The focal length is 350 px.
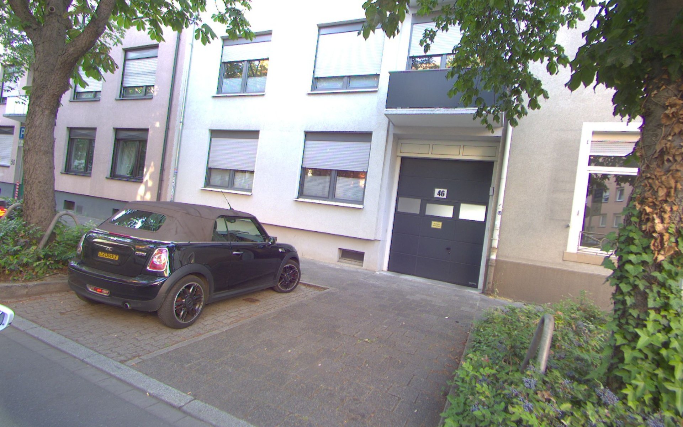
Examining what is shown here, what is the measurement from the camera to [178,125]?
1225 cm

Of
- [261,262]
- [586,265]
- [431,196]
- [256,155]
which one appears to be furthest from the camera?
[256,155]

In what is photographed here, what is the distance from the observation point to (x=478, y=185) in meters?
8.75

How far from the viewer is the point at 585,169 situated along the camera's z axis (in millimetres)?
7308

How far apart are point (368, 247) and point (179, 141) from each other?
301 inches

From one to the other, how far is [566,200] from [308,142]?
657 cm

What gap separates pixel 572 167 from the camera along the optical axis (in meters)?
7.37

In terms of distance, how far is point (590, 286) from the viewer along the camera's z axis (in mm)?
7114

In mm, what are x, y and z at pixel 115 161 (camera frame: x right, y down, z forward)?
(-9030, -2354, 13954)

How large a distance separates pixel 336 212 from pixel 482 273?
3984mm

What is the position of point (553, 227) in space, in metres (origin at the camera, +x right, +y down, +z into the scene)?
(4.48, 0.08, 7.47)

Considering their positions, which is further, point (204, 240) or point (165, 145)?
point (165, 145)

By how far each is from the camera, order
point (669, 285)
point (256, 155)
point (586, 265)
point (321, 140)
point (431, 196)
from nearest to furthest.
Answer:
point (669, 285) → point (586, 265) → point (431, 196) → point (321, 140) → point (256, 155)

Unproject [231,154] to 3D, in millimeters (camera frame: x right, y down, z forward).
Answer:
(-3603, -2121, 11348)

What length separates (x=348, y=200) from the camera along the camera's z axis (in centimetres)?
957

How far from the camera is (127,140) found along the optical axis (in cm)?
1381

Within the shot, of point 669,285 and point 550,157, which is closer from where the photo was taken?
point 669,285

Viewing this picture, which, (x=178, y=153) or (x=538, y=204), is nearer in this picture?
(x=538, y=204)

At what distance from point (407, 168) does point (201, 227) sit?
6316 mm

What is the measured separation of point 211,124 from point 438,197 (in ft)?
25.2

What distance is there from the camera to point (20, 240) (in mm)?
4897

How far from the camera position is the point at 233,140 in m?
11.3

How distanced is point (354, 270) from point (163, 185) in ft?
25.6
